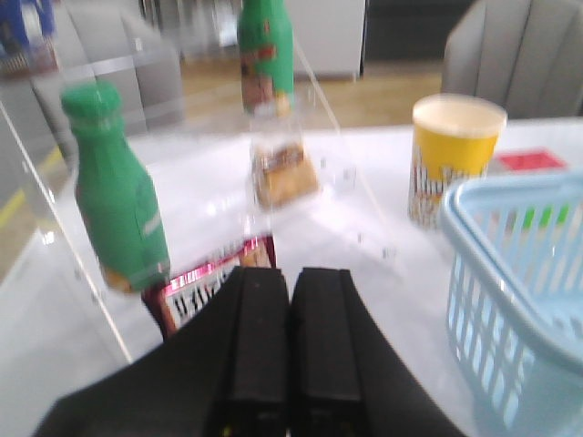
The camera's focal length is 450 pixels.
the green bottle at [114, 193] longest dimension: 19.0 cm
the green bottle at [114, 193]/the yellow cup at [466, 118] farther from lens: the yellow cup
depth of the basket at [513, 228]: 46.8 cm
